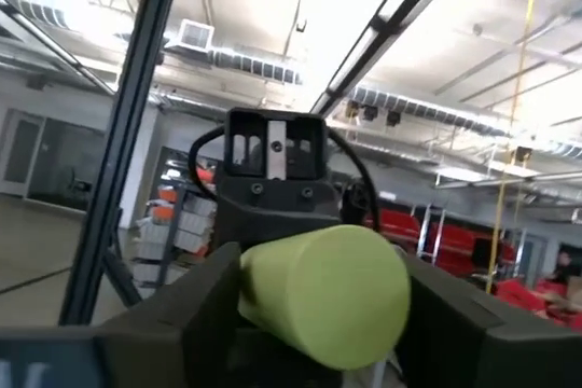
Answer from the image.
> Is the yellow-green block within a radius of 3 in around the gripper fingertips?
Yes.
